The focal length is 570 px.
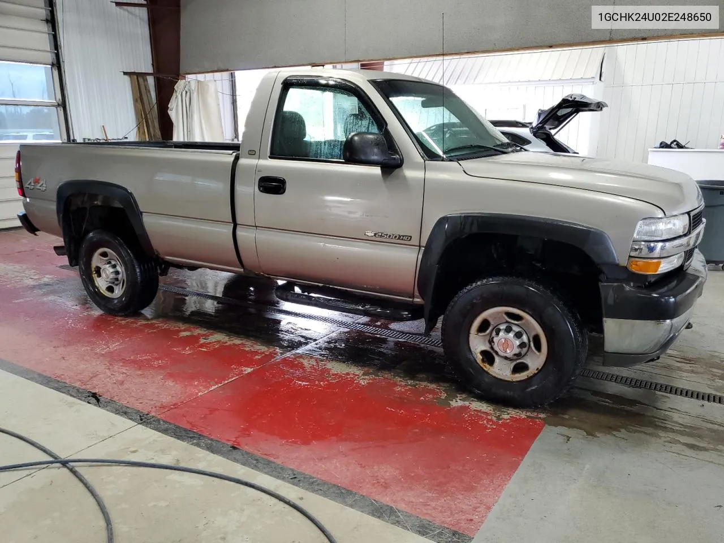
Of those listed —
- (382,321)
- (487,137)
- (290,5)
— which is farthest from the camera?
(290,5)

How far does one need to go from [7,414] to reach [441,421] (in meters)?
2.54

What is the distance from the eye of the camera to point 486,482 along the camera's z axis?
2697 mm

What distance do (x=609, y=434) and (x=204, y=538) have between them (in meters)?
2.18

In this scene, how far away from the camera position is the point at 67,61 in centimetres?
1084

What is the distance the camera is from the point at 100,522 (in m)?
2.40

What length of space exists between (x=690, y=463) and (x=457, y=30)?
704cm

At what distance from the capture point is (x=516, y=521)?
241cm

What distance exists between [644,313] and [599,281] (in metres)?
0.27

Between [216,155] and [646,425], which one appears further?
[216,155]

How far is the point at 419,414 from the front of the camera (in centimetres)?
335

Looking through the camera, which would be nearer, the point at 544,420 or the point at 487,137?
the point at 544,420

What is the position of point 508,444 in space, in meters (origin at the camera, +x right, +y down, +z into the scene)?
(0.78, 0.92, 3.03)

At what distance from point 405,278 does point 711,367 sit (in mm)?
2383

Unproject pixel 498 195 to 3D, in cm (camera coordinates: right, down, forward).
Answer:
(76, -42, 316)

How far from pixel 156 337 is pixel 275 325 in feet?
3.20

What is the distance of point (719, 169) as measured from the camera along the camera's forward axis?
11.9 metres

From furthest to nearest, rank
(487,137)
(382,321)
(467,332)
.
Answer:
(382,321) > (487,137) > (467,332)

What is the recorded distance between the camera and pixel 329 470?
2.78 metres

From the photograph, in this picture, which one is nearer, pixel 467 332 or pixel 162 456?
pixel 162 456

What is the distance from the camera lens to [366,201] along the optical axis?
11.6 feet

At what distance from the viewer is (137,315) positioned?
515 cm

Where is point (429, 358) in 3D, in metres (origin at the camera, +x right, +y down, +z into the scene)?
(0.50, 0.65, 4.24)
